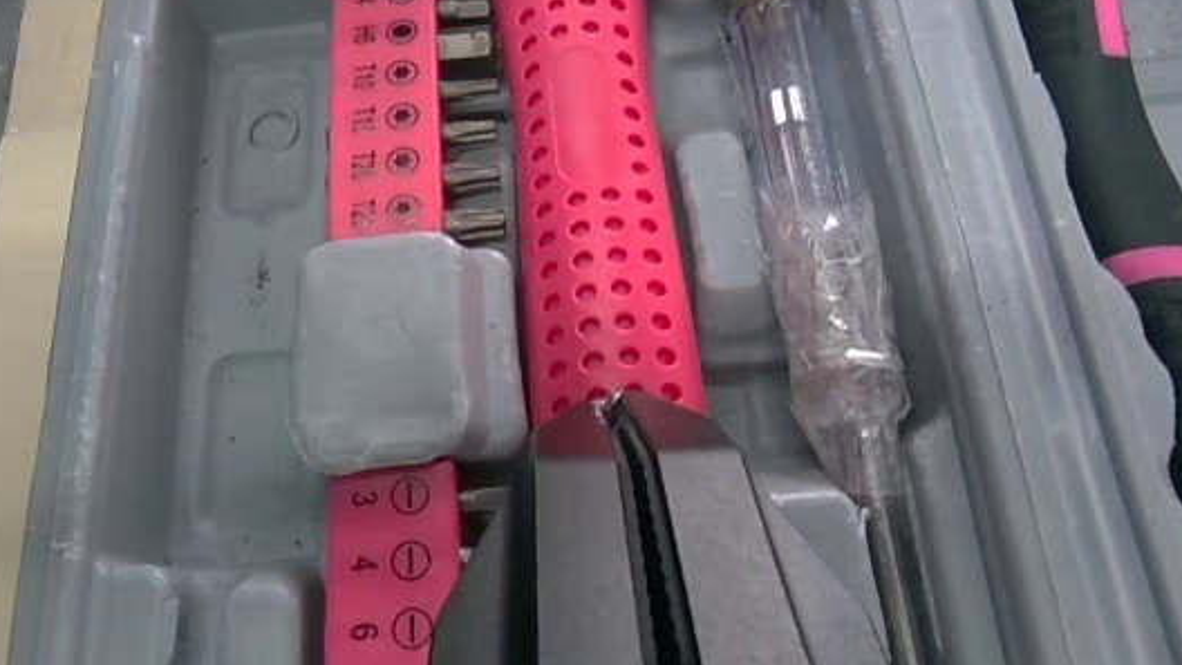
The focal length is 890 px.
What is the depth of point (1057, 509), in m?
0.098
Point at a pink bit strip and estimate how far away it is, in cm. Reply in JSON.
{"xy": [392, 104], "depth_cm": 13.0}
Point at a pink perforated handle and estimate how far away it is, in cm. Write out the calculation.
Location: (589, 191)
Edges: (517, 183), (662, 170)
Size in pixels = √((662 − 517)² + (183 − 170)²) = 146 px
True size ≈ 2.0 cm
Distance from the camera = focal length × true size ÷ size in pixels = 890 × 2.0 ÷ 146 = 12.2 cm
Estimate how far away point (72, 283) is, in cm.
12.0
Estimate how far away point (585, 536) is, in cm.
6.9
